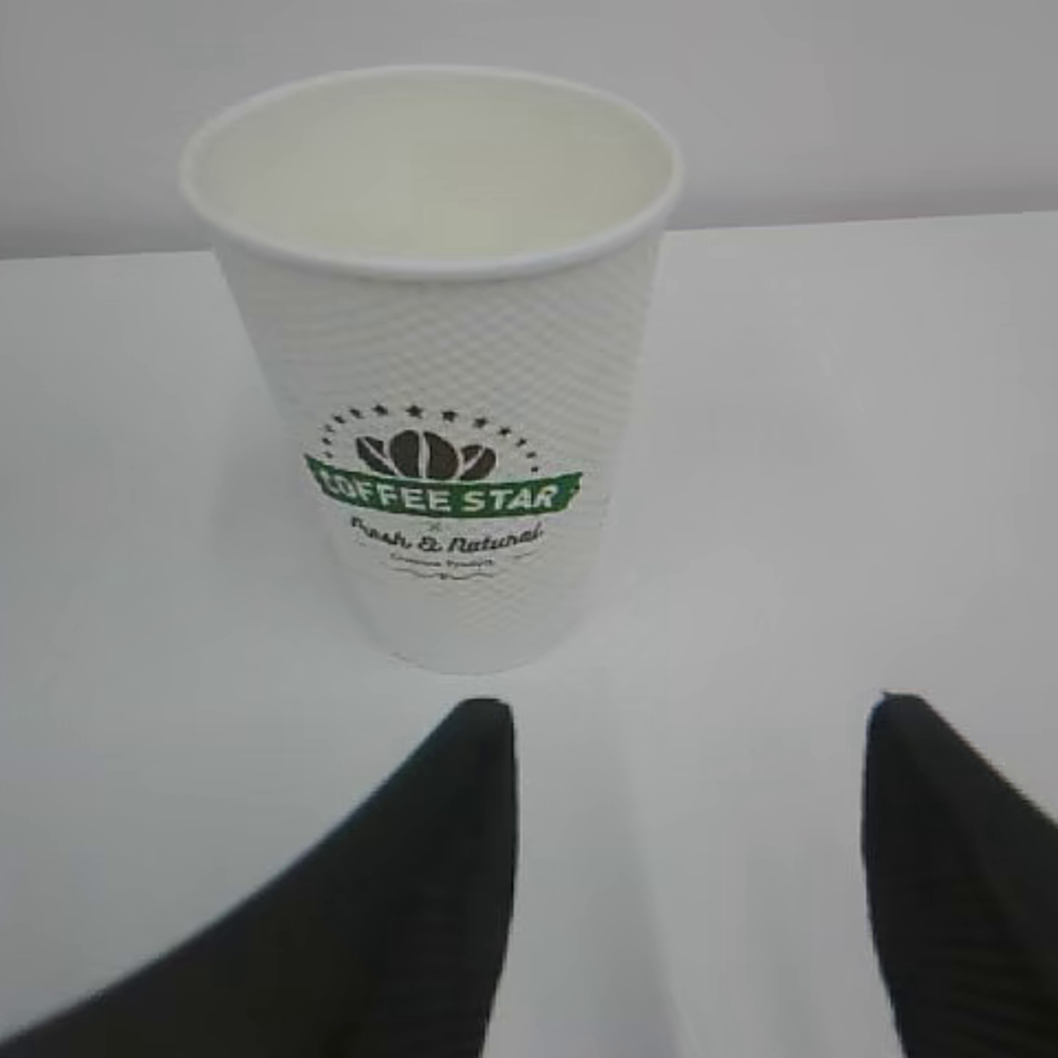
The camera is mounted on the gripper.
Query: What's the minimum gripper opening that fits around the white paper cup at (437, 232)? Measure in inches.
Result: It's about 3.0 inches across.
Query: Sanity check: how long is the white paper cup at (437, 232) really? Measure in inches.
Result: Roughly 4.5 inches at its longest.
